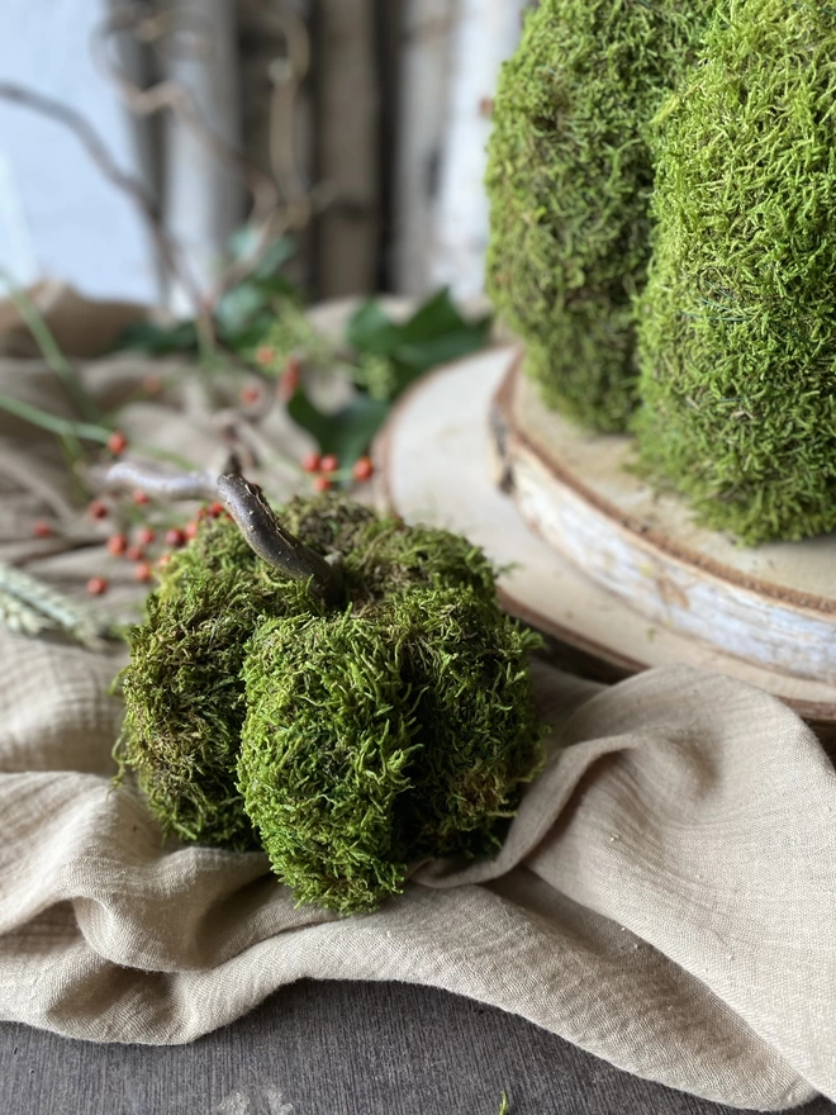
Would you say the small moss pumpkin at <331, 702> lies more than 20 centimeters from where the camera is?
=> Yes.
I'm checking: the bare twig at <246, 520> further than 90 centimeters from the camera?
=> No.
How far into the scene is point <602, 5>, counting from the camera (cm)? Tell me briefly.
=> Its depth is about 50.2 centimeters.
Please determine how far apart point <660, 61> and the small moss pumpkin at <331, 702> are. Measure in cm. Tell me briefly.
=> approx 23.3 centimeters
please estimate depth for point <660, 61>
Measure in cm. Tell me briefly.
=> Roughly 50.1 centimeters from the viewpoint.
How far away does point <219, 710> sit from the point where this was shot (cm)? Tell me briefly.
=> The camera is 46.4 centimeters from point <219, 710>.
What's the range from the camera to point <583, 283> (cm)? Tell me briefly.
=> Around 54.7 centimeters.
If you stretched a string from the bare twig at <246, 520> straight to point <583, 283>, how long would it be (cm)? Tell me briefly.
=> It comes to 16.7 centimeters.
